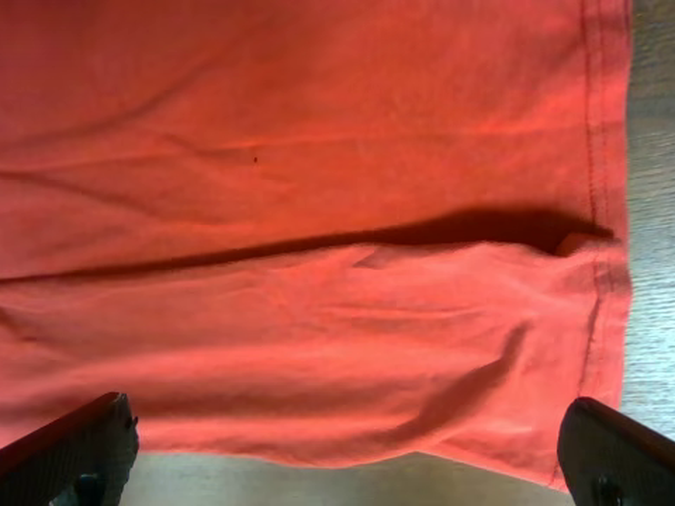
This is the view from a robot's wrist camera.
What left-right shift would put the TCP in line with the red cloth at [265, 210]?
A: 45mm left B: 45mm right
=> A
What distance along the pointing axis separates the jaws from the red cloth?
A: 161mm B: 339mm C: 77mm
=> A
